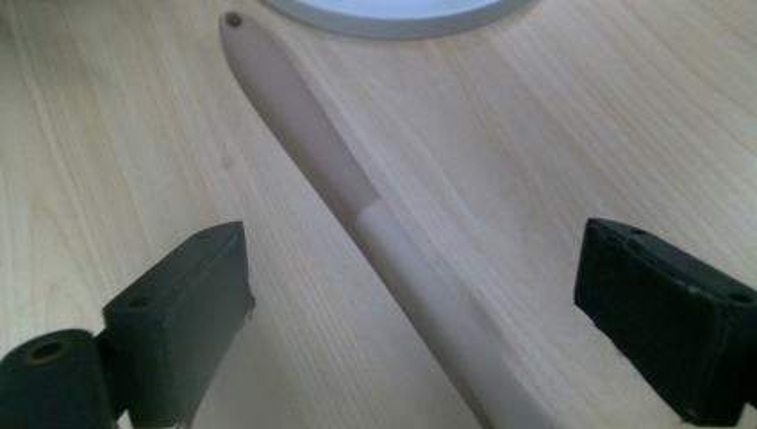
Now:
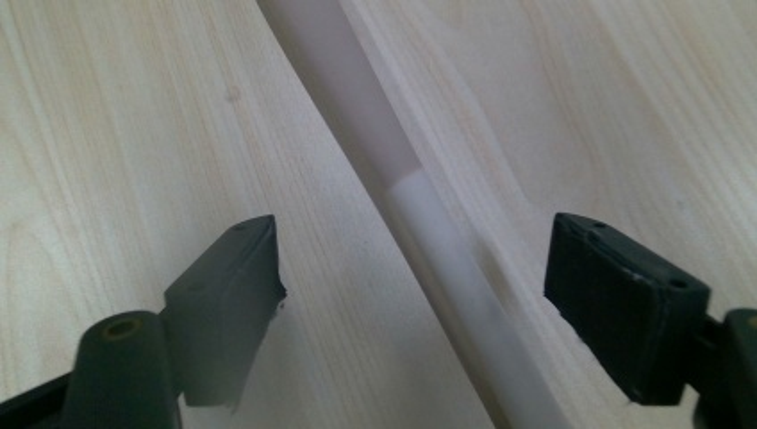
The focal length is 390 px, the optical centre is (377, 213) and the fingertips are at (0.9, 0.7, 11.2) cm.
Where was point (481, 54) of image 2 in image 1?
[423, 108]
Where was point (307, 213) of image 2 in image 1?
[294, 249]
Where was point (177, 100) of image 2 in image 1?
[183, 172]
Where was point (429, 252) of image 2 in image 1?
[397, 267]
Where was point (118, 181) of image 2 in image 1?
[137, 241]
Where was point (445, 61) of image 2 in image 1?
[395, 117]
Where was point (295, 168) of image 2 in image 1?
[281, 214]
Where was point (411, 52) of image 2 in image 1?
[367, 113]
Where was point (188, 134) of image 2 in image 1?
[193, 198]
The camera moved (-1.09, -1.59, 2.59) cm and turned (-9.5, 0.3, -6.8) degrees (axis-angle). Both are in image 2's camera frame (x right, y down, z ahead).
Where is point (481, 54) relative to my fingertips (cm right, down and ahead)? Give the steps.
In image 1: (423, 108)
Lens distortion: small
With the camera's turn undone = (423, 108) rotated by (9.5, -0.3, 6.8) degrees = (440, 42)
Disparity in x = 440 - 481 = -41 px
Pixels from centre = 440 - 377 = 63 px
Depth = (focal length * move right - pixels from centre * move ahead) / disparity = (390 * (-1.09) - 63 * 2.59) / (-41) = (-425.1 - 163.17) / (-41) = -588.27 / (-41) = 14.3 cm
Right of the camera = (x - centre x) * depth / focal length = (481 - 377) * 14.3 / 390 = 3.8 cm
Down from the camera = (y - centre y) * depth / focal length = (54 - 213) * 14.3 / 390 = -5.8 cm
Offset = (right, down, depth) - fingertips = (3.8, -5.8, 14.3) - (0.9, 0.7, 11.2) = (2.9, -6.5, 3.1) cm
Would closing now pinch that exact spot? no
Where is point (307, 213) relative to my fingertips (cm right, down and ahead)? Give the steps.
In image 1: (294, 249)
Lens distortion: small
With the camera's turn undone = (294, 249) rotated by (9.5, -0.3, 6.8) degrees = (292, 174)
Disparity in y = 174 - 213 = -39 px
Pixels from centre = 174 - 213 = -39 px
Depth = (focal length * move down - pixels from centre * move ahead) / disparity = (390 * (-1.59) - (-39) * 2.59) / (-39) = (-620.1 - (-101.01)) / (-39) = -519.09 / (-39) = 13.3 cm
Right of the camera = (x - centre x) * depth / focal length = (307 - 377) * 13.3 / 390 = -2.4 cm
Down from the camera = (y - centre y) * depth / focal length = (213 - 213) * 13.3 / 390 = 0.0 cm
Offset = (right, down, depth) - fingertips = (-2.4, 0.0, 13.3) - (0.9, 0.7, 11.2) = (-3.3, -0.7, 2.1) cm
Would closing now pinch that exact spot? no
